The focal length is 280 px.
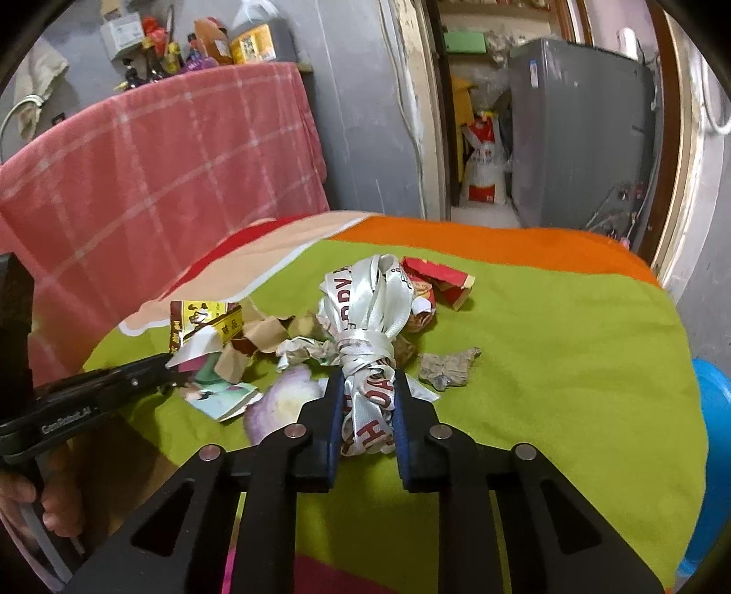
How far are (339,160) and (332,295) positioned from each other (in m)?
0.573

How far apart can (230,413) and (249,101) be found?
0.433m

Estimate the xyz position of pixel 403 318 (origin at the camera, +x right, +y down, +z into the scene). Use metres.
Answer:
(0.019, 0.006, 0.130)

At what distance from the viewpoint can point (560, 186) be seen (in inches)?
28.62

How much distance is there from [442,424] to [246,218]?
15.77 inches

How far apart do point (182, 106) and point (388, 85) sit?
40.8cm

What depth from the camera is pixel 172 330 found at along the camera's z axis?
16.7 cm

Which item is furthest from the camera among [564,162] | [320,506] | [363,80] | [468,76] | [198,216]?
[468,76]

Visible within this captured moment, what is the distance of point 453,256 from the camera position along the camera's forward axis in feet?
0.685

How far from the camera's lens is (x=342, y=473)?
0.361 ft

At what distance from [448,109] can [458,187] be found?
1.414ft

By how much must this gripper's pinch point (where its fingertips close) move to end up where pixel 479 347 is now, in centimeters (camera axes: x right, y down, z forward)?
(6.5, -1.3, 1.8)

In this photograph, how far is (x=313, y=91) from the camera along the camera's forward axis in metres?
0.486

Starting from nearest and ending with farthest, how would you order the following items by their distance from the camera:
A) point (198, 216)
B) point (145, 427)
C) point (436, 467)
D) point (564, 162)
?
point (436, 467) < point (145, 427) < point (198, 216) < point (564, 162)

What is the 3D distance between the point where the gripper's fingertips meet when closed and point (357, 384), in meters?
0.023

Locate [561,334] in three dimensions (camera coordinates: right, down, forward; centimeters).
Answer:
(11.7, 1.7, 13.5)

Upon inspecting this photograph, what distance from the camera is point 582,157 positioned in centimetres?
62.2

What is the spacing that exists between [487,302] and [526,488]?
0.447ft

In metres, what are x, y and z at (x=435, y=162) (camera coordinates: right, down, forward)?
(0.159, -0.313, 0.548)

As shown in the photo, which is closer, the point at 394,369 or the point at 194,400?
the point at 394,369

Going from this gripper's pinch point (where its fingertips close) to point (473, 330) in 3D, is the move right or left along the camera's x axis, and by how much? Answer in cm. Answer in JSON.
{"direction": "right", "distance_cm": 6.4}

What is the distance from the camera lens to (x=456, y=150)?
3.937ft

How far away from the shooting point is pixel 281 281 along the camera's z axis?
222mm

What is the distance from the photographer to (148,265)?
24.9cm

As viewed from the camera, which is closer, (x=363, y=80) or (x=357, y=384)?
(x=357, y=384)

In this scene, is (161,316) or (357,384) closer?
(357,384)

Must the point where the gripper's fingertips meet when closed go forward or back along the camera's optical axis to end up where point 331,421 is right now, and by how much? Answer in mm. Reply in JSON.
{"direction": "back", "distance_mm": 47}
